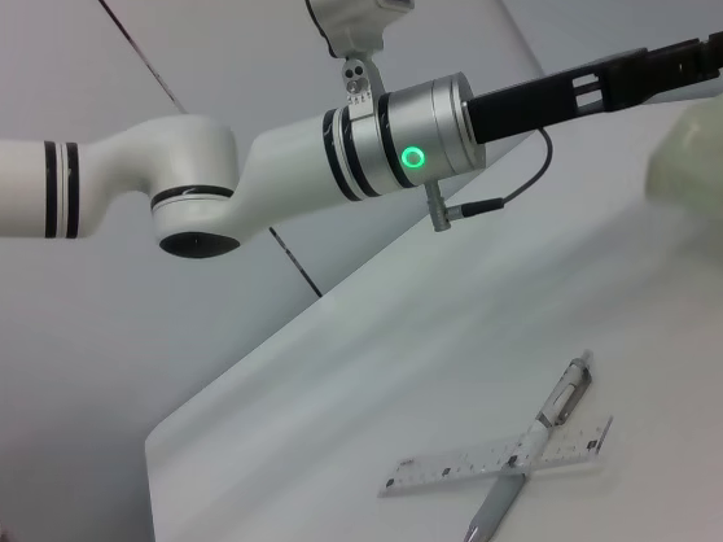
Looking at this photo, what's the depth of the plate at (700, 160)? A rough figure will do.
approx. 51 centimeters
Measure the straight-line distance from the plate at (700, 160) to point (126, 48). A rough figure will do.
approx. 55 centimeters
Range to point (310, 447)? A rough figure will do.
approx. 58 centimeters
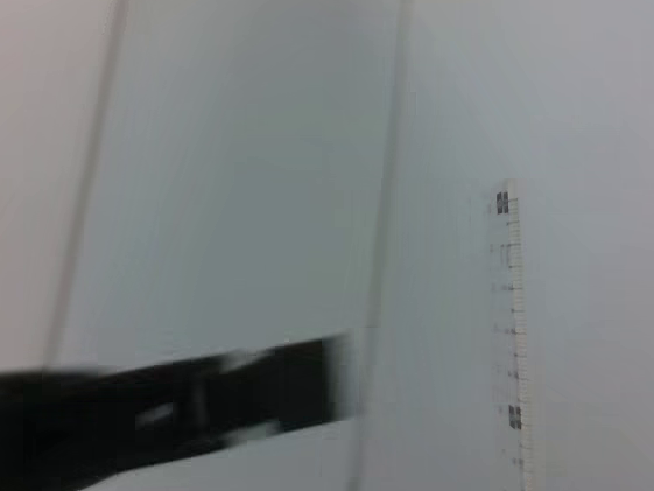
Looking at this photo, what's the depth of point (215, 469)? A rough figure will do.
approx. 59 centimeters
Measure the straight-line distance from point (259, 175) to point (550, 485). A rough figure will do.
approx. 37 centimeters
Range to point (434, 223)? A rough figure will do.
approx. 53 centimeters
